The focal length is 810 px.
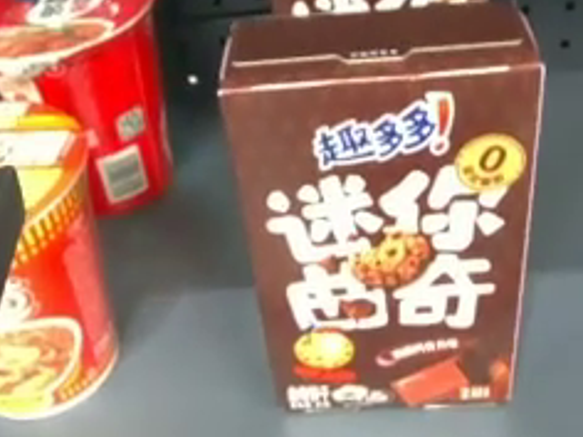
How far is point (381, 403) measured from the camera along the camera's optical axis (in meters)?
0.316

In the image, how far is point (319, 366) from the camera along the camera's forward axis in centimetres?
30.2

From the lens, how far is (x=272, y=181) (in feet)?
0.817

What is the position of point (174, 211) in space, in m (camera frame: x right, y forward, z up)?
(-0.059, 0.427, 0.003)

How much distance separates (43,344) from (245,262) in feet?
0.376

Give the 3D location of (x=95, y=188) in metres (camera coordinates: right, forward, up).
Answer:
(-0.096, 0.411, 0.014)

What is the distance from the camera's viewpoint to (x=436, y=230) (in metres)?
0.259

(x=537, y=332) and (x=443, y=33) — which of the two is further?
(x=537, y=332)

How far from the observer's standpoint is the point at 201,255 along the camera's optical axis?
399mm

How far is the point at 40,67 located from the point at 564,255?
0.800ft

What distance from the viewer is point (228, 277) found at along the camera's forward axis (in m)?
0.385

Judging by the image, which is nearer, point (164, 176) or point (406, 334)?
point (406, 334)

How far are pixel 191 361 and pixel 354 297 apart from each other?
0.329ft

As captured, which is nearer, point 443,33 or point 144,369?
point 443,33

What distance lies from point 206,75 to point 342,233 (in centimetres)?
25.6

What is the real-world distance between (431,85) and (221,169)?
236mm

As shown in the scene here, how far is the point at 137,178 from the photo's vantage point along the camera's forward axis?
0.419 m

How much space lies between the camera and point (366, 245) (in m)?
0.263

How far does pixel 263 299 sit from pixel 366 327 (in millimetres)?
38

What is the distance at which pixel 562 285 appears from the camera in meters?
0.361

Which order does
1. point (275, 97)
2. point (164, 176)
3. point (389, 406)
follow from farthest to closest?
point (164, 176)
point (389, 406)
point (275, 97)

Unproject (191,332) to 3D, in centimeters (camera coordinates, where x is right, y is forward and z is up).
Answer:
(-4.3, 36.2, -5.0)

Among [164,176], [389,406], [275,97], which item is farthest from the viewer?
[164,176]
